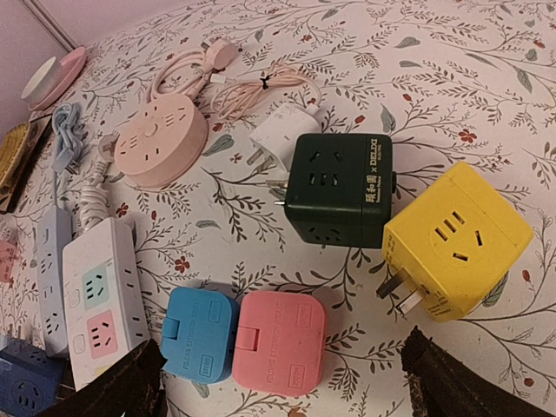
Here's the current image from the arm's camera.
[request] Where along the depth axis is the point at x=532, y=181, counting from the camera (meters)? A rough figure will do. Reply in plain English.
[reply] It's about 0.17 m away.
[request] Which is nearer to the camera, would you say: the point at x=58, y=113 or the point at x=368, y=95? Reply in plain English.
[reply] Should be the point at x=368, y=95.
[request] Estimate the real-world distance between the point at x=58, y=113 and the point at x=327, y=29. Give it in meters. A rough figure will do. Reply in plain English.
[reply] Straight line: 0.46 m.
